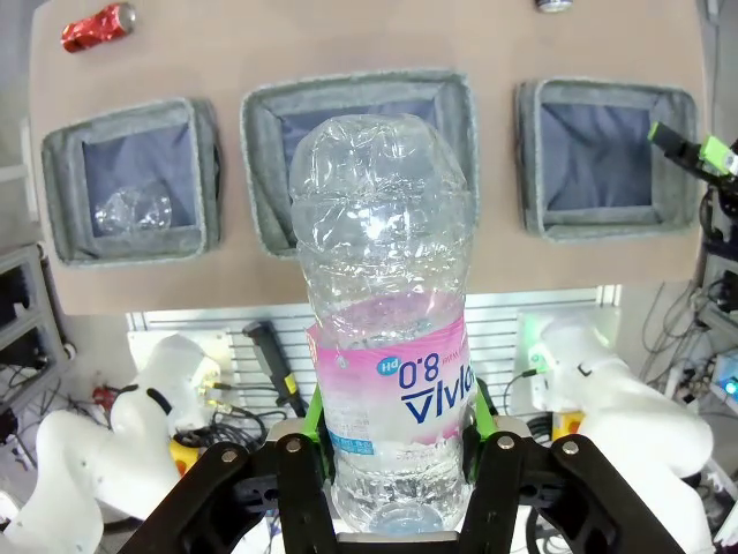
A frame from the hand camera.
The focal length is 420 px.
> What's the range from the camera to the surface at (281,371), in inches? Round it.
32 inches
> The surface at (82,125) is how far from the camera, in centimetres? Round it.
50 centimetres
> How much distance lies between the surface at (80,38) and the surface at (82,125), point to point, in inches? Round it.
6 inches
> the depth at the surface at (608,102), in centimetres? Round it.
52 centimetres
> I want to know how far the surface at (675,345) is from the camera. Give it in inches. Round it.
66 inches
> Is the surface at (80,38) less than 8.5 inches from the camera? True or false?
False
